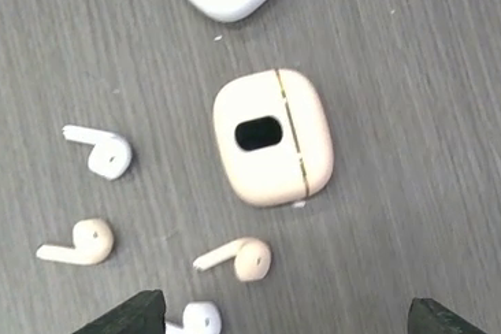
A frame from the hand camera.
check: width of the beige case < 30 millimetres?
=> Nope
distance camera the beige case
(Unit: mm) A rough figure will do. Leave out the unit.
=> 208
